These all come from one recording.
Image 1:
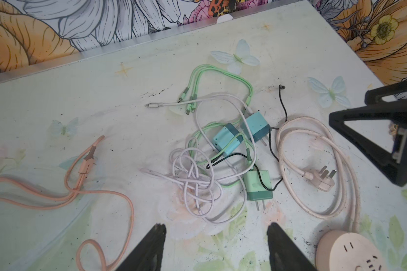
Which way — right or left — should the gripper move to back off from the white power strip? left
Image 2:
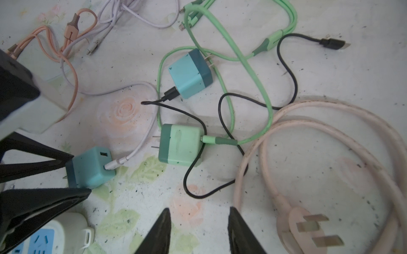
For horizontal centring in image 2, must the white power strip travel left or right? right
